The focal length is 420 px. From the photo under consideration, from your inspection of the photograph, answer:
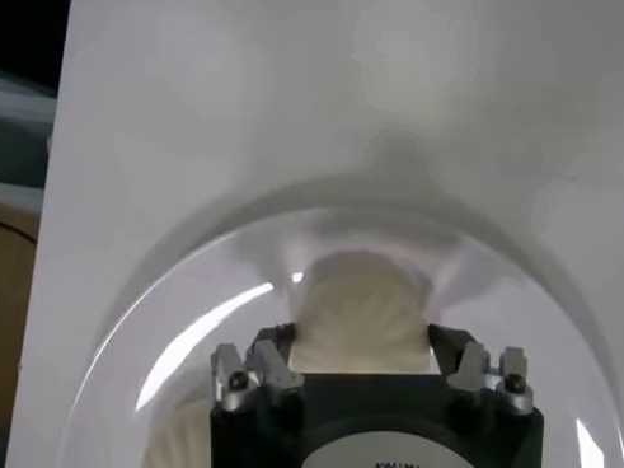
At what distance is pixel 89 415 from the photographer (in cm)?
23.6

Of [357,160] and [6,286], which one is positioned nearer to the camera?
[357,160]

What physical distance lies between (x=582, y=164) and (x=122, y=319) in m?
0.286

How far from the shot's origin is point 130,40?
0.267 m

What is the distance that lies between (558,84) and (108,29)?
0.284 meters

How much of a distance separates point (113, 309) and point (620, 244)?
0.317 metres

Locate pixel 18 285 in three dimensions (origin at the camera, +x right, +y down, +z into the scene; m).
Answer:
(-0.720, 0.127, 1.072)

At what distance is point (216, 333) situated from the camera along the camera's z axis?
9.70 inches

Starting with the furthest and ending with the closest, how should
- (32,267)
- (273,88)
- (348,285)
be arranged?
(32,267) → (273,88) → (348,285)

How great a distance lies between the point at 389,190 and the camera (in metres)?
0.254

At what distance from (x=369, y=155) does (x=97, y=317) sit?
19.4cm

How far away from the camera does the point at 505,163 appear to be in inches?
9.84

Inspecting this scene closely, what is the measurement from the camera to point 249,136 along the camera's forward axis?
0.854 ft

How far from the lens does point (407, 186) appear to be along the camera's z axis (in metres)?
0.253

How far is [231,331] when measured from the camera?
0.247 m

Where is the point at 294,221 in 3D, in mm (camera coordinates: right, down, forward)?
(-9, -7, 229)

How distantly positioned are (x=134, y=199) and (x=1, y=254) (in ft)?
3.413

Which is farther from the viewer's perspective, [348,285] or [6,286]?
[6,286]

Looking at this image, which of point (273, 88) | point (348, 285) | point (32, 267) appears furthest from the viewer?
point (32, 267)

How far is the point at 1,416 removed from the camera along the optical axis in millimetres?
1087

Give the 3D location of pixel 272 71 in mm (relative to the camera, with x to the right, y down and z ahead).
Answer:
(-24, -100, 260)

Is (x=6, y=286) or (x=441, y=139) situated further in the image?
(x=6, y=286)

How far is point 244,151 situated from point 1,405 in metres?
1.199
